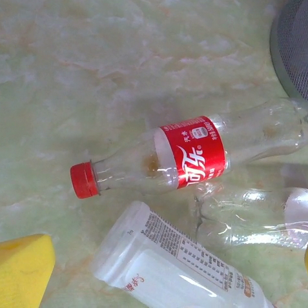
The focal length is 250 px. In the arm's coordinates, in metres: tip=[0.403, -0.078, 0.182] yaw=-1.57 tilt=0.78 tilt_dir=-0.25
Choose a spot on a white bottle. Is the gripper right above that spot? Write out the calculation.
White bottle: pixel (176, 263)
Going straight down, the gripper lands at: (147, 222)
Error right in the picture ~ 0.023 m
Error up in the picture ~ -0.030 m
Picture right, in the arm's axes = (cos(yaw), sin(yaw)) = (cos(-1.57), sin(-1.57)) = (0.001, -1.000)
Picture up, in the arm's axes = (-sin(yaw), cos(yaw)) = (1.000, 0.001)
Move = error right * picture right + error up * picture up = 0.023 * (0.001, -1.000) + (-0.030) * (1.000, 0.001) = (-0.030, -0.023) m
Goal = tip + move = (0.403, -0.078) + (-0.030, -0.023) = (0.373, -0.101) m
Length of the move = sqrt((-0.030)**2 + (-0.023)**2) = 0.038 m
Lined up (within 0.02 m)? 0.038 >= 0.02, so no
